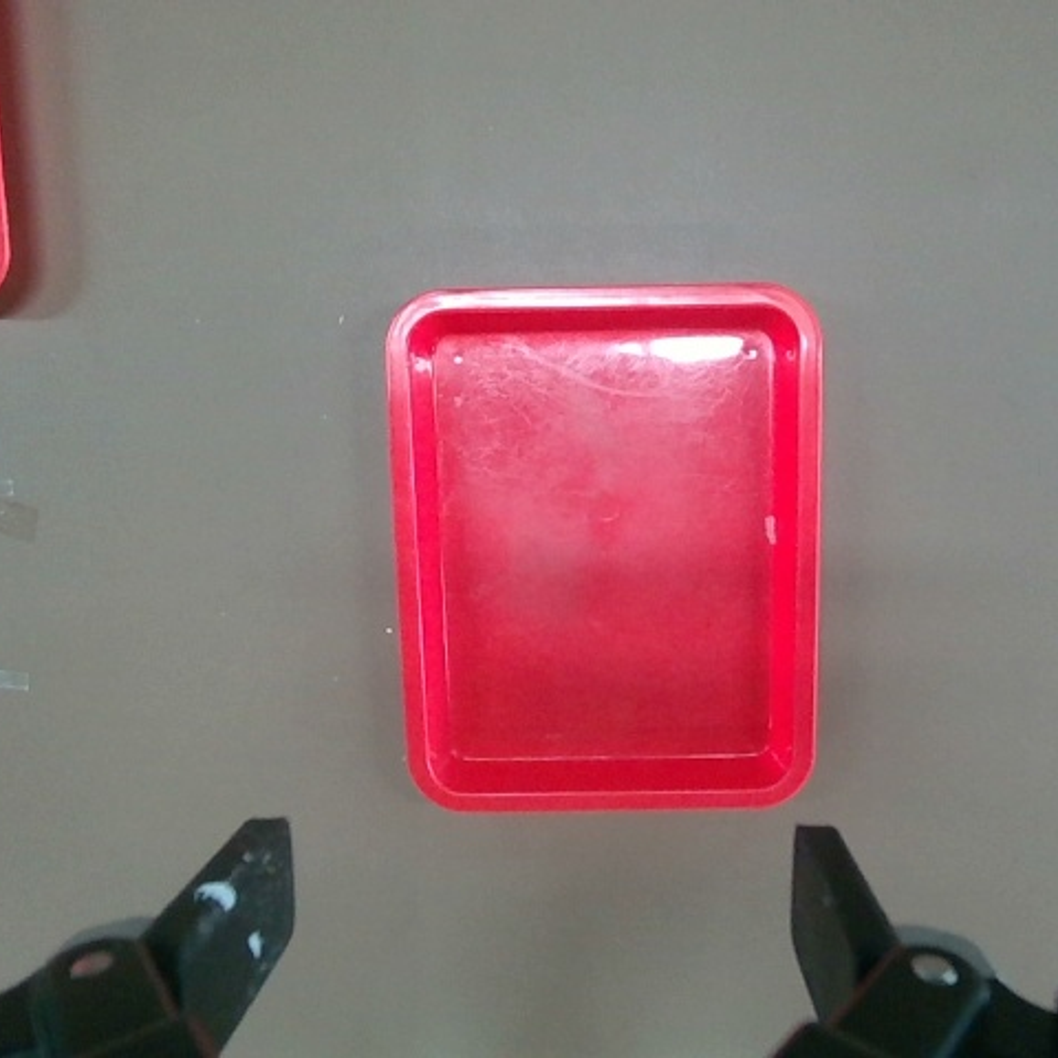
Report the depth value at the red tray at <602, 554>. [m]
0.564 metres
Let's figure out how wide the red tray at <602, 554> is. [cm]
26.6 centimetres
